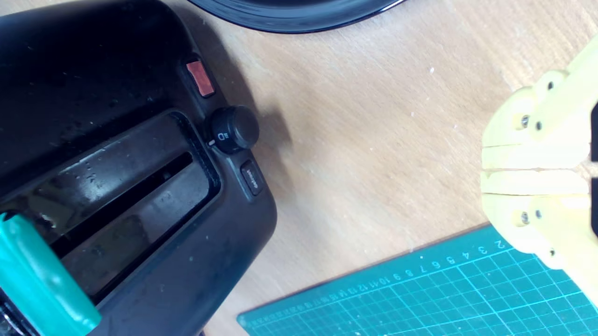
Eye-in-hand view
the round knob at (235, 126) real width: 3.7 centimetres
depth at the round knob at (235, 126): 25.1 centimetres
